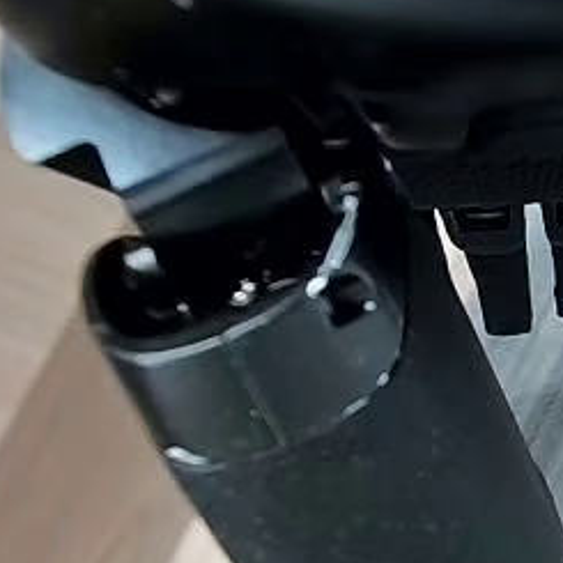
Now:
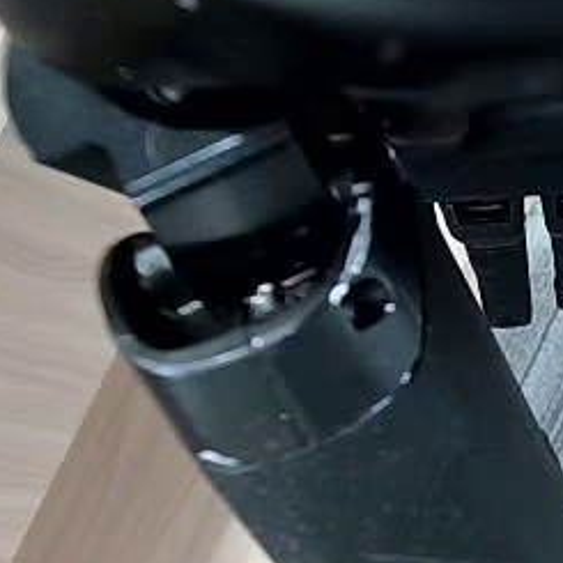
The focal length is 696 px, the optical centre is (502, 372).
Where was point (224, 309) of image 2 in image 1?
on the gripper
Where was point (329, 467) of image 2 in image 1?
on the gripper
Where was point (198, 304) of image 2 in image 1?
on the gripper
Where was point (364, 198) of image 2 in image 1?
on the gripper
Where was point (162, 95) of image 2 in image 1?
on the gripper
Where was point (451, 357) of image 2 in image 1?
on the gripper
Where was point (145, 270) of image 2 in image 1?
on the gripper
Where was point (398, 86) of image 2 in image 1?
on the gripper
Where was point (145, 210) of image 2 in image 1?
on the gripper
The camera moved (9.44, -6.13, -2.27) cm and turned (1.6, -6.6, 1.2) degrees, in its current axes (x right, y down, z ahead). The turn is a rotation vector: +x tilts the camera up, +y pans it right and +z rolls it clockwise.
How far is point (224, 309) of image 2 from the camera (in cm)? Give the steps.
In image 1: it moves with the camera, so can't triangulate
Depth ≈ 6.7 cm
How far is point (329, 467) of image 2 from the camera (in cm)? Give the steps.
In image 1: it moves with the camera, so can't triangulate
Depth ≈ 7.1 cm
